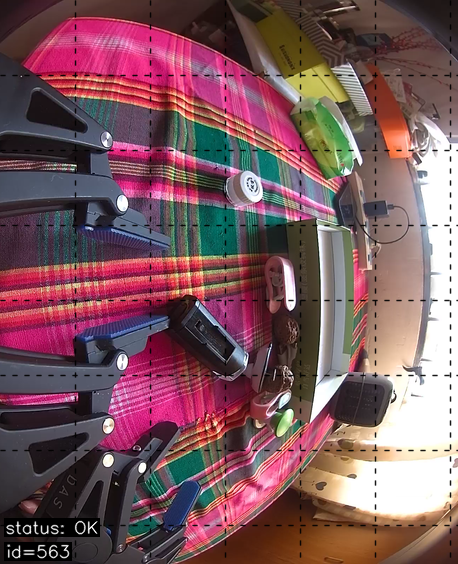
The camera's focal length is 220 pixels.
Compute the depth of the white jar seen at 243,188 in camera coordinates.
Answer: 15.0 centimeters
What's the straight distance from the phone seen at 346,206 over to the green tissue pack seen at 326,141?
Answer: 15.3 centimeters
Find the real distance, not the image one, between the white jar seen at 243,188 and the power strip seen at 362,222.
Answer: 43.9 centimeters
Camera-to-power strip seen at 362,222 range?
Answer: 42.9 centimeters
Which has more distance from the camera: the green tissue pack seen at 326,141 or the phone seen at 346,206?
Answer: the phone
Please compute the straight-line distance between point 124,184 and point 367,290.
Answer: 66.6 centimeters
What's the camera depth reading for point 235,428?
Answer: 17.2 centimeters
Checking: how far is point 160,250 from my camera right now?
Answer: 12.8 centimeters
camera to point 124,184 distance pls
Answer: 11.1 centimeters
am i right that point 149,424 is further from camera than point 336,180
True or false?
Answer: false
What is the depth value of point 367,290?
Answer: 54.0 centimeters
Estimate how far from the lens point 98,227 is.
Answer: 6.9 centimeters
